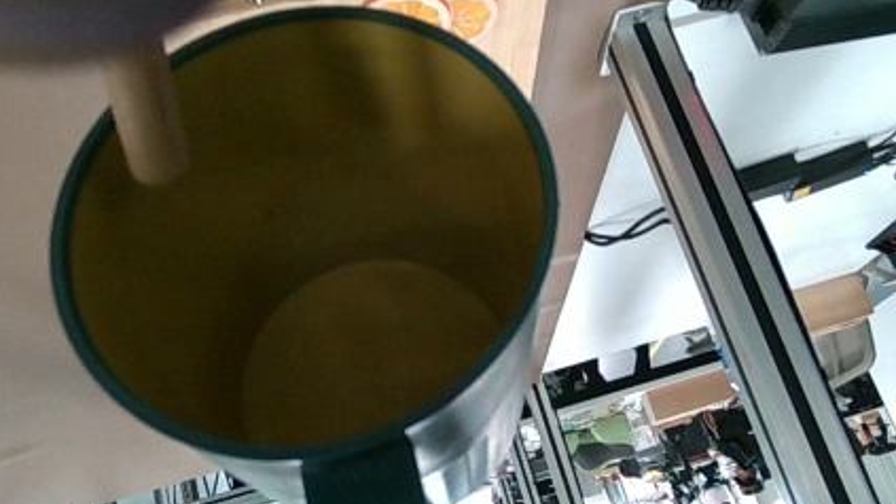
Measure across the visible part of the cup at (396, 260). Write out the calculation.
Physical span: about 7.1 cm
Endpoints: (195, 446), (539, 128)
Span in the image = sqrt((539 - 195)^2 + (446 - 128)^2) = 468 px
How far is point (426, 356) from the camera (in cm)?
20.2
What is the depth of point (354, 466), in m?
0.12
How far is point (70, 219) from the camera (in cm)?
13.2
